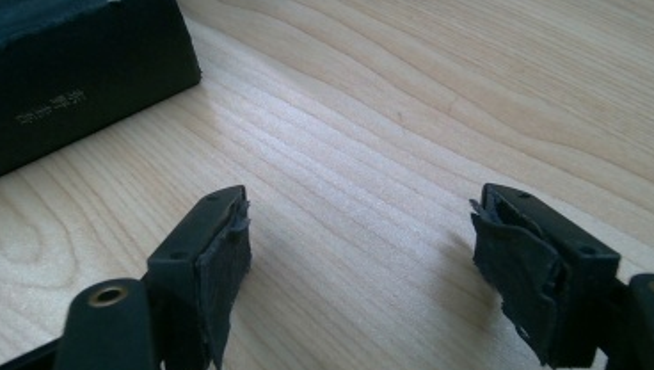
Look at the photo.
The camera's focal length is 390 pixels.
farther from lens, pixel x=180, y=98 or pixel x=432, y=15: Pixel x=432, y=15
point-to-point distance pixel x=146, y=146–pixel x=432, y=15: 4.8 inches
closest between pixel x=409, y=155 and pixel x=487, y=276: Pixel x=487, y=276
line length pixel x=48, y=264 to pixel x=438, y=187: 4.4 inches
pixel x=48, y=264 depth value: 4.2 inches
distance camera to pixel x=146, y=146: 5.0 inches
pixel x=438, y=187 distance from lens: 4.6 inches
